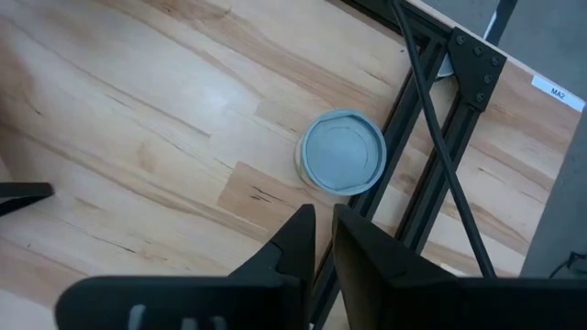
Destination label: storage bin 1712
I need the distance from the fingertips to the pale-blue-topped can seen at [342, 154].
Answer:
around 12.2 cm
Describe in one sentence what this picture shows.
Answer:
A round container with a pale blue-grey top sits on a light wooden work surface beside a black metal frame, with dark gripper parts at the bottom edge.
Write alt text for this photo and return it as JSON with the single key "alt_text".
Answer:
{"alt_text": "Top-down view of a round container with a pale blue-grey top on a wooden table next to black metal rails and a black cable"}
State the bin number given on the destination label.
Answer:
Bin 1712
